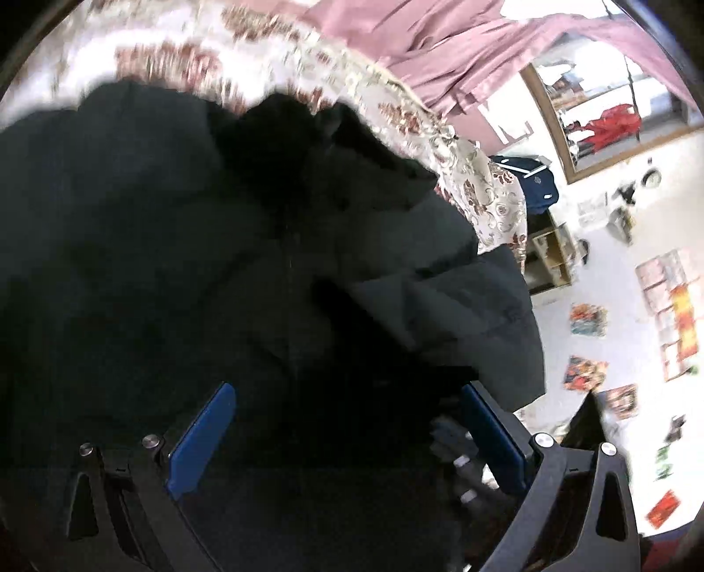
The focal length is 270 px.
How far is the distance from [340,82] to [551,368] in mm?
2431

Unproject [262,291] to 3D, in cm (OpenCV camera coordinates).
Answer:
(-6.2, -1.2, 19.2)

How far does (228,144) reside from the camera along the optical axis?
187 millimetres

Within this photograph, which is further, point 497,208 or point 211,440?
point 497,208

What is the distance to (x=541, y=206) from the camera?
3.106ft

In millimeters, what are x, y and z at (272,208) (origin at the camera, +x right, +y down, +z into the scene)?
(-65, -84, 217)

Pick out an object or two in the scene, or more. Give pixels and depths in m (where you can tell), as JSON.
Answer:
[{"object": "large black padded jacket", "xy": [198, 247], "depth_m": 0.159}, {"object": "shelf", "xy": [550, 255], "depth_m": 1.330}, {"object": "blue bag", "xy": [533, 181], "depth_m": 0.966}, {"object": "mirror", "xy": [616, 101]}, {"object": "floral bedspread", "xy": [484, 185], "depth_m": 0.901}]

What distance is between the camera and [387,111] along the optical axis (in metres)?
0.56

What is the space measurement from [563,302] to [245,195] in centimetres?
259.4

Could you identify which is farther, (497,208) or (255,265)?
(497,208)

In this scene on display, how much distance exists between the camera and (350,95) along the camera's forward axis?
475 millimetres

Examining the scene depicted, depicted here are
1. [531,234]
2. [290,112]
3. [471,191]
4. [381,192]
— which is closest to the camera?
[290,112]

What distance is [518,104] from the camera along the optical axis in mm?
739

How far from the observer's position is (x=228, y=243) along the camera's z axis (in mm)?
178

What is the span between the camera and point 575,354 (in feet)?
5.46

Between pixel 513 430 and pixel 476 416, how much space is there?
2.2cm

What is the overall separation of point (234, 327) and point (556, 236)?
166.1cm

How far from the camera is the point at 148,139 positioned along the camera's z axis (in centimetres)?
11.8
